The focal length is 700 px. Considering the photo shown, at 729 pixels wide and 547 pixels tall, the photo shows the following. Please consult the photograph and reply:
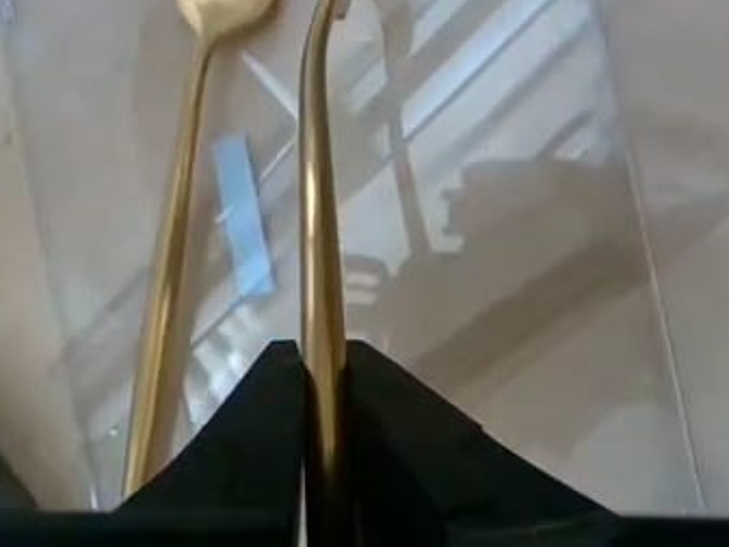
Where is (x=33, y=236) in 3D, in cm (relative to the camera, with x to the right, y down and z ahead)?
(-9.3, -1.0, 18.4)

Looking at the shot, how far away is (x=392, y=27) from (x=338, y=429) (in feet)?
0.344

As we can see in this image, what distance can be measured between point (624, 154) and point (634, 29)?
0.086ft

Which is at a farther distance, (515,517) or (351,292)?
(351,292)

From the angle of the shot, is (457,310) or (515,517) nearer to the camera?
(515,517)

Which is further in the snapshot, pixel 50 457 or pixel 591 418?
pixel 50 457

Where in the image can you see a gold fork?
[312,176]

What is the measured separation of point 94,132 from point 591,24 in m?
0.123

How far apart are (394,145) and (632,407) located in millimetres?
76

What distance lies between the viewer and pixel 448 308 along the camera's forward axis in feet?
0.544

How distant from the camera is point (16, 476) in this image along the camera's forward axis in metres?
0.192

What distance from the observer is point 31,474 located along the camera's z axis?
0.626 feet

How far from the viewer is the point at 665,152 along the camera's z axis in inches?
6.13

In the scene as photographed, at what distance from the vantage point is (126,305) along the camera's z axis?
7.09 inches

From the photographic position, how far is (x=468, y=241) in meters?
0.164

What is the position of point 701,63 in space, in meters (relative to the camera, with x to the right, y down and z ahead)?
(0.068, -0.043, 0.153)

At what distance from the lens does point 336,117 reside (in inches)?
6.56

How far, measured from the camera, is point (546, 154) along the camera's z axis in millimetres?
160
